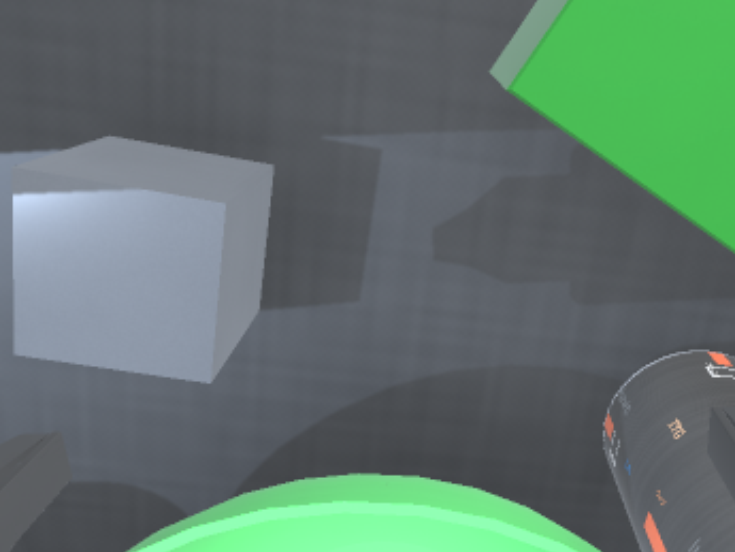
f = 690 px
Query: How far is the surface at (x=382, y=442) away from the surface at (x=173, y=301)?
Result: 9 centimeters
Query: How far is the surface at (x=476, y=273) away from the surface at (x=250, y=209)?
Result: 6 centimeters
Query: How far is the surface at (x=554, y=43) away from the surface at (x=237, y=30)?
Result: 9 centimeters
